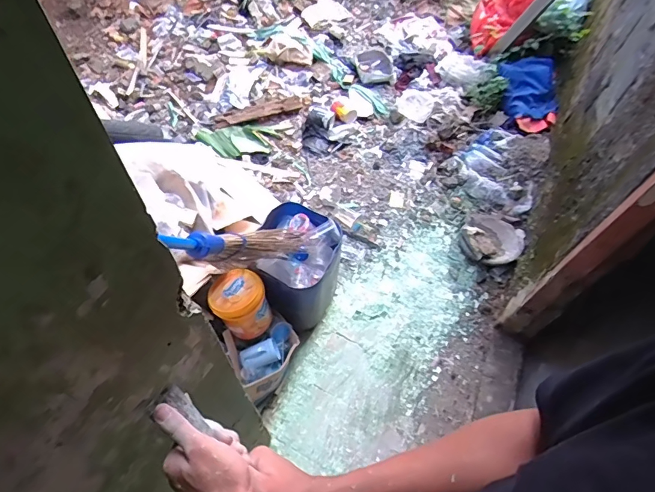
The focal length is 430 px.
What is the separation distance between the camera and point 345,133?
212.3 centimetres

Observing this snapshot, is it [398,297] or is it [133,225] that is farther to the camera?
[398,297]

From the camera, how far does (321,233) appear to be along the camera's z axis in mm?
1418

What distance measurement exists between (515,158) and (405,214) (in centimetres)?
62.2

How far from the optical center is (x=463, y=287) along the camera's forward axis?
68.25 inches

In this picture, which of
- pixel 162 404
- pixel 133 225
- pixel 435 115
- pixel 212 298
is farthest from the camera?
pixel 435 115

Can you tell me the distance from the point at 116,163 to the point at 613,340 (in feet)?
6.050

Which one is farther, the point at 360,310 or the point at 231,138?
the point at 231,138

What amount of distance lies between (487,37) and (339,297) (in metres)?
1.812

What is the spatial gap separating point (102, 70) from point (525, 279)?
2378mm

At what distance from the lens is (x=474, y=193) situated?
200.8cm

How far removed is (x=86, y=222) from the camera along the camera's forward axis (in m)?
0.238

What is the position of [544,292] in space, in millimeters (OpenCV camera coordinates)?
(655, 141, 1304)

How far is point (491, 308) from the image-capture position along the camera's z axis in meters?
1.664

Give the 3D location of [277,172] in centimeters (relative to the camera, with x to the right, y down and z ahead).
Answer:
(-23.0, -33.7, 197.3)

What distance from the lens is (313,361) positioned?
1.538 metres

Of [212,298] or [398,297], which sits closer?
[212,298]

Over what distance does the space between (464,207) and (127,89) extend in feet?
6.078

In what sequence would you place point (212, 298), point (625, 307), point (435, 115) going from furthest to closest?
point (435, 115), point (625, 307), point (212, 298)

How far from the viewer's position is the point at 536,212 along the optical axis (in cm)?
183.0

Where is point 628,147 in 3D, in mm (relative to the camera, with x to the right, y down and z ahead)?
(816, -268, 1166)

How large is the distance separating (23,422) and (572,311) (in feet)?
5.602

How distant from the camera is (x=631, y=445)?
243mm
